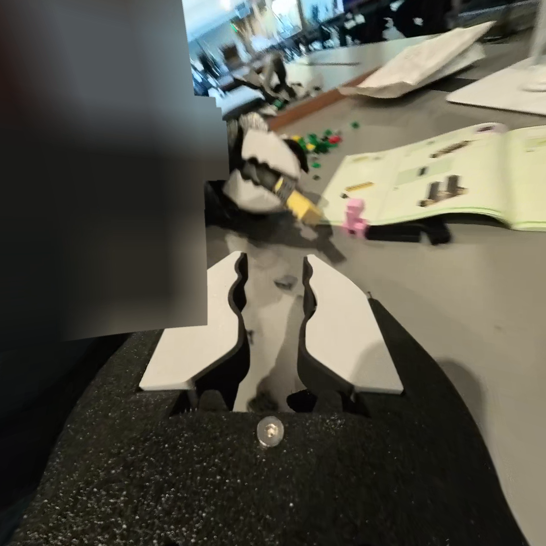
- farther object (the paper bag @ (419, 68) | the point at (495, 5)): The point at (495, 5).
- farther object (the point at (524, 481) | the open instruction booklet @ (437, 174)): The open instruction booklet @ (437, 174).
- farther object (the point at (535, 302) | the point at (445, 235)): The point at (445, 235).
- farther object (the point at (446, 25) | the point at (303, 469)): The point at (446, 25).
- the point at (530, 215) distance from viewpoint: 188 millimetres.
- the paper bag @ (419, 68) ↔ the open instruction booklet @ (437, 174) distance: 329 millimetres.
